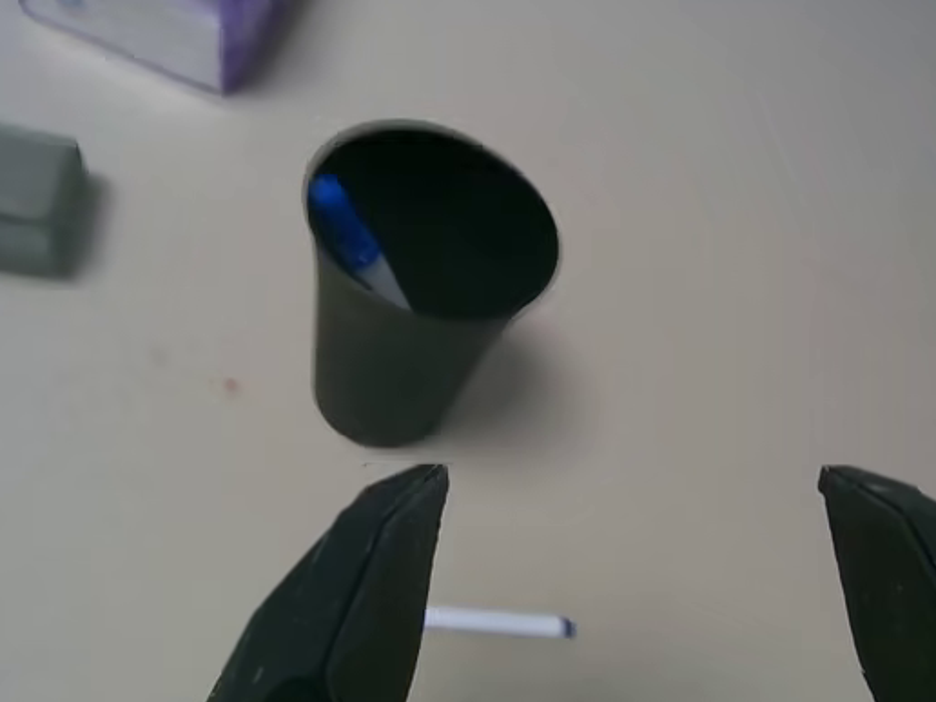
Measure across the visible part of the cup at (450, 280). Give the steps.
Actual span ≈ 7.6 cm
Edges: (318, 287), (552, 275)
Span in the image = √((552 − 318)² + (287 − 275)²) = 234 px
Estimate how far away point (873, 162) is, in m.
0.586
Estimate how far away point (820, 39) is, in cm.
64.9
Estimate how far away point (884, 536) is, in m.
0.102
